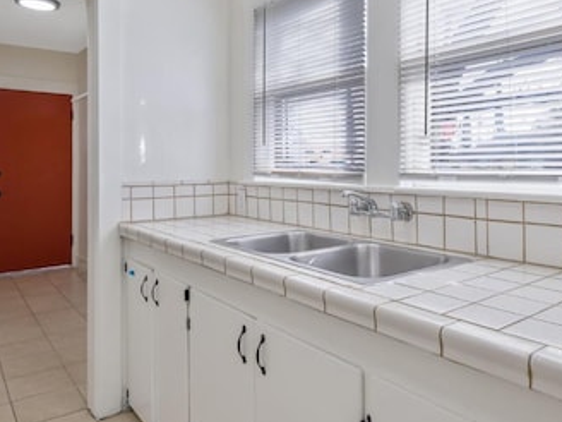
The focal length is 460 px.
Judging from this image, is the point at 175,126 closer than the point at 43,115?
Yes

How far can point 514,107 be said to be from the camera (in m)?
1.40

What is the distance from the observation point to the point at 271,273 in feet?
4.13

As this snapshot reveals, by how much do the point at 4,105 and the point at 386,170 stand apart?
481 cm

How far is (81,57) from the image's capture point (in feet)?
17.7

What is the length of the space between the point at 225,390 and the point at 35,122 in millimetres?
4808

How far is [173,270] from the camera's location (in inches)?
72.3

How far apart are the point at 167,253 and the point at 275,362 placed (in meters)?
0.77

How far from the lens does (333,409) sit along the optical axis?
1109mm

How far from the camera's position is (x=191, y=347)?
1722 millimetres

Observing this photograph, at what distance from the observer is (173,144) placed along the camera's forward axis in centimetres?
249

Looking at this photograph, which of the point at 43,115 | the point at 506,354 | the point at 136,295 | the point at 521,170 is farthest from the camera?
the point at 43,115

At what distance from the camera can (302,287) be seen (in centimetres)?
115

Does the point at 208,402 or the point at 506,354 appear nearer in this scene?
the point at 506,354

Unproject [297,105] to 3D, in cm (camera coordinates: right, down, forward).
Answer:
(9, -54, 230)

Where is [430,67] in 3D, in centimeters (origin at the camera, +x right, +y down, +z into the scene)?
(55, -52, 163)

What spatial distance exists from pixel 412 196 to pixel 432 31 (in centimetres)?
60

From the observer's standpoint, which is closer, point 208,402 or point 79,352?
point 208,402

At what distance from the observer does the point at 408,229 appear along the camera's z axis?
5.54 feet

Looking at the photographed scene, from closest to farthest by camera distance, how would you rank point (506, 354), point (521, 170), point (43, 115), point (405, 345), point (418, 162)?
point (506, 354) → point (405, 345) → point (521, 170) → point (418, 162) → point (43, 115)

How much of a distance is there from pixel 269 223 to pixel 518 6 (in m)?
1.43

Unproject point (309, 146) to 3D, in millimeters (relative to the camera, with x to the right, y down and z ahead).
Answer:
(144, -322, 2259)

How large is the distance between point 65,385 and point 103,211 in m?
1.09
